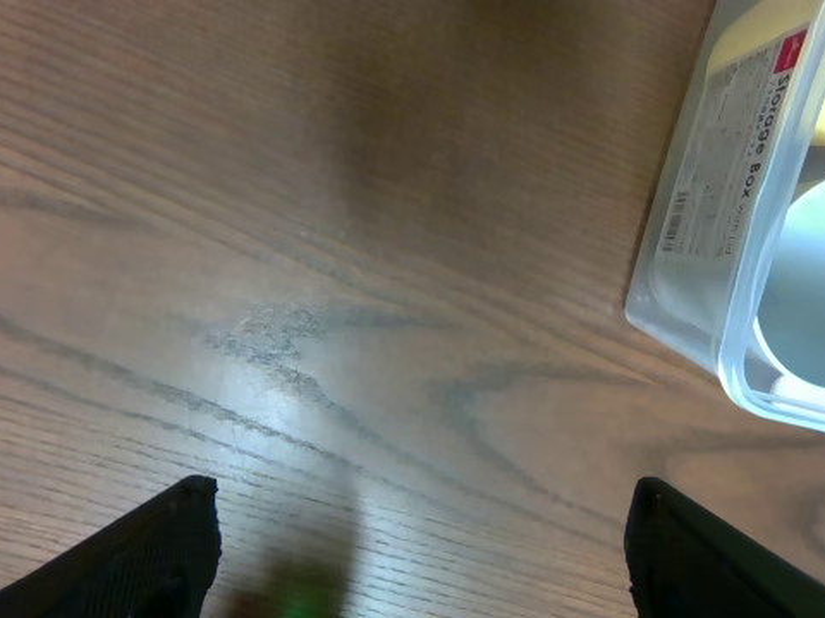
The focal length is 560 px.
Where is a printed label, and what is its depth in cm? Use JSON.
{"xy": [726, 162], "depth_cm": 19.8}
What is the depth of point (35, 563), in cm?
26.5
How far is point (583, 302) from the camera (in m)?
0.270
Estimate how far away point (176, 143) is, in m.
0.239
